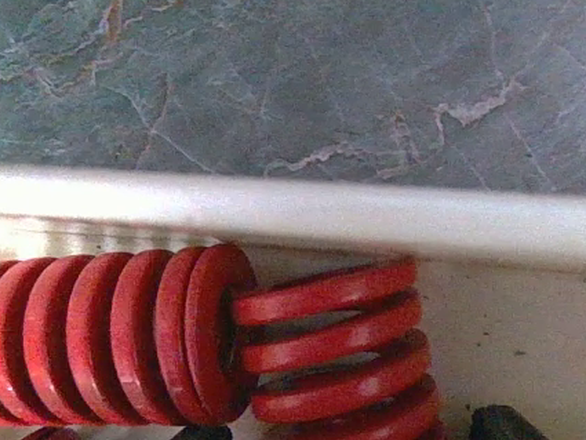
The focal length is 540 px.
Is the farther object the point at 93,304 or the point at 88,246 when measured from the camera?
the point at 88,246

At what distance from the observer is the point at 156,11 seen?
11.1 cm

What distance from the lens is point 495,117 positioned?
0.095 metres

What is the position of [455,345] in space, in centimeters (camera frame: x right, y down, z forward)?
(3.0, 2.3, 9.4)

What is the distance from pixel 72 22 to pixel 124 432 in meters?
0.083

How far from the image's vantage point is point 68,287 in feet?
0.287

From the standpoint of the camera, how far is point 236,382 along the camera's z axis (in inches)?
3.22

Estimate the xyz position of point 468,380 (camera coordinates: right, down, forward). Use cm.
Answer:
(3.2, 2.9, 9.4)

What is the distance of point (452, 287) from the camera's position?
0.312ft

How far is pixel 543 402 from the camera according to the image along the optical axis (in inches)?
3.56

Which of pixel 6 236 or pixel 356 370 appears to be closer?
pixel 356 370

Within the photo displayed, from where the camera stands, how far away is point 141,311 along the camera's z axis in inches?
3.20

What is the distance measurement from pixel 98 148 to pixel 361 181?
0.180 feet

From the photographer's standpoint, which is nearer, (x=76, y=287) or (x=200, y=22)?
(x=76, y=287)

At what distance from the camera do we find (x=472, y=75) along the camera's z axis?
96 millimetres

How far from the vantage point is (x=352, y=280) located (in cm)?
7.7

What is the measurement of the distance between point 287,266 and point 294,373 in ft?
0.064

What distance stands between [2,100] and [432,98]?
0.293 feet

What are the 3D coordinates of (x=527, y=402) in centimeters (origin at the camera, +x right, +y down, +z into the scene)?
(4.2, 3.3, 9.1)

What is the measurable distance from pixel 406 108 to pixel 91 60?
6.5 centimetres

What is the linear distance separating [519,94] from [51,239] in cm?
9.4
